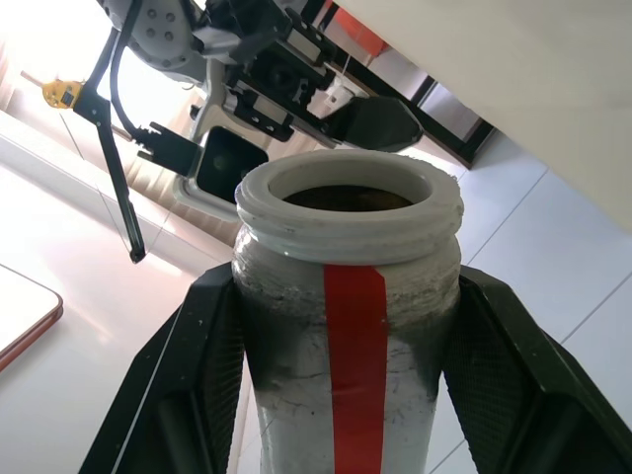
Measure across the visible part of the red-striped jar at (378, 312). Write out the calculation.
Actual size ≈ 4.1 cm
Endpoints: (242, 312), (452, 312)
Apparent size = 452 − 242 = 210 px
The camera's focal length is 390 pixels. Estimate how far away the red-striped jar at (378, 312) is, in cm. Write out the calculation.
Distance from the camera = focal length × actual size ÷ apparent size = 390 × 4.1 ÷ 210 = 7.6 cm
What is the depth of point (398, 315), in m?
0.067
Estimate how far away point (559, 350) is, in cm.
6.3
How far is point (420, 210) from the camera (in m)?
0.067
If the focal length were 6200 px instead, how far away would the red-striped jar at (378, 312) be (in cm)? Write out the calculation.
Distance from the camera = focal length × actual size ÷ apparent size = 6200 × 4.1 ÷ 210 = 121.0 cm
